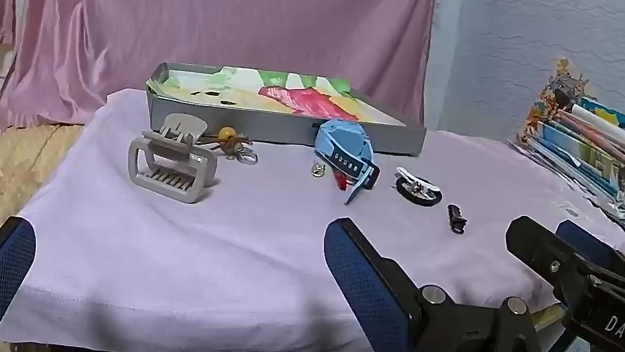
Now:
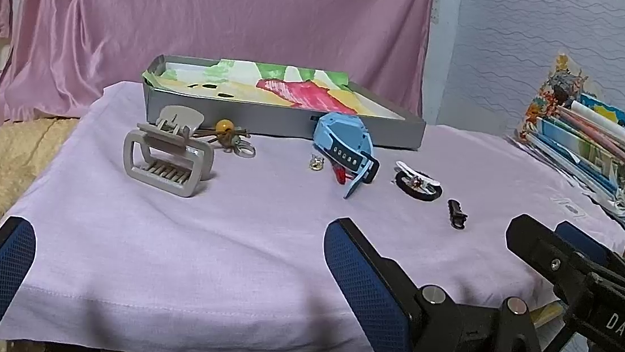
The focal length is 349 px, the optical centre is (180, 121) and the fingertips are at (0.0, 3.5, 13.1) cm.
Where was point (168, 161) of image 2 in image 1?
[172, 168]
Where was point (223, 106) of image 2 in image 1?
[226, 114]
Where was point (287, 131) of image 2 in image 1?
[289, 138]
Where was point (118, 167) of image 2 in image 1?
[123, 174]
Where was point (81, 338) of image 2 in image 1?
[86, 340]
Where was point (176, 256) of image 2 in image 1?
[180, 260]
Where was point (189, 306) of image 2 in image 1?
[192, 308]
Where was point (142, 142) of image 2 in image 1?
[146, 149]
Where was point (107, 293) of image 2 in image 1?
[112, 297]
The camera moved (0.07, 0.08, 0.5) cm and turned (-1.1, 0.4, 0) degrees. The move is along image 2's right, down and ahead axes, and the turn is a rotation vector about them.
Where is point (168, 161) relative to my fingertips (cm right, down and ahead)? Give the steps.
Match in image 1: (172, 168)
Lens distortion: small
Without the rotation = (172, 168) rotated by (1.1, -0.4, 0) degrees = (170, 161)
Shift in x = 170 - 168 = 2 px, too small to triangulate
Depth by eye: about 27.5 cm
Right of the camera = (x - centre x) * depth / focal length = (168 - 180) * 27.5 / 349 = -0.9 cm
Down from the camera = (y - centre y) * depth / focal length = (161 - 121) * 27.5 / 349 = 3.2 cm
Offset = (right, down, depth) - fingertips = (-0.9, 3.2, 27.5) - (0.0, 3.5, 13.1) = (-0.9, -0.3, 14.4) cm
Is that point where the fingertips would close? no
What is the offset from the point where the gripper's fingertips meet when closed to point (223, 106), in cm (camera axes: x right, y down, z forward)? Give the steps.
Match in image 1: (226, 114)
Lens distortion: small
Without the rotation = (226, 114) rotated by (1.1, -0.4, 0) degrees = (224, 107)
Shift in x = 224 - 223 = 1 px, too small to triangulate
Depth by eye: about 34.3 cm
Right of the camera = (x - centre x) * depth / focal length = (223 - 180) * 34.3 / 349 = 4.2 cm
Down from the camera = (y - centre y) * depth / focal length = (106 - 121) * 34.3 / 349 = -1.5 cm
Offset = (right, down, depth) - fingertips = (4.2, -1.5, 34.3) - (0.0, 3.5, 13.1) = (4.2, -5.0, 21.2) cm
Is that point where the fingertips would close? no
